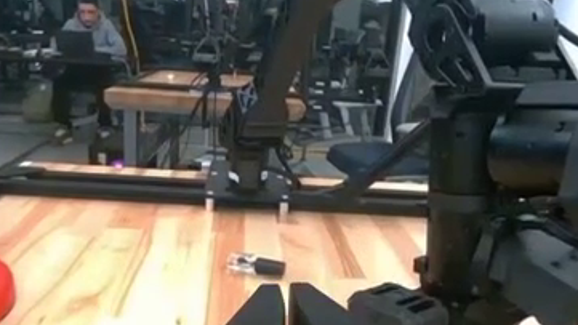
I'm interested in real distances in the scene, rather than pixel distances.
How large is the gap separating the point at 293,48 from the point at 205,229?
0.820 ft

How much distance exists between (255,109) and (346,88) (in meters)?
1.90

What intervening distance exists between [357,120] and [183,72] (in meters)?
0.89

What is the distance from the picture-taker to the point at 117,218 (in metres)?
0.68

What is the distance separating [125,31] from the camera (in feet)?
12.06

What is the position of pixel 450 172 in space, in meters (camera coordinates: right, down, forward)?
(0.103, 0.007, 0.344)

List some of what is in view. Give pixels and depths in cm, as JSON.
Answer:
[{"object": "seated person", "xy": [90, 34], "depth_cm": 349.4}]

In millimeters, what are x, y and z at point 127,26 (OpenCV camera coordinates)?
(-1152, -960, 3681)

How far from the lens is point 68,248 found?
566 mm

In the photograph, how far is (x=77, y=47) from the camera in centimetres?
349.2

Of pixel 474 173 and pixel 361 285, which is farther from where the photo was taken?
pixel 361 285

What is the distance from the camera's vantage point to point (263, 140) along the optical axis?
735mm

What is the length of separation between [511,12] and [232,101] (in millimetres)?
462

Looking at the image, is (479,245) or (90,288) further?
(90,288)

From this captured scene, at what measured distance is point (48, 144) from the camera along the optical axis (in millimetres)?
3648

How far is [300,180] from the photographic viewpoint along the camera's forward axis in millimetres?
879

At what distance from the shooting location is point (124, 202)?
2.406 ft
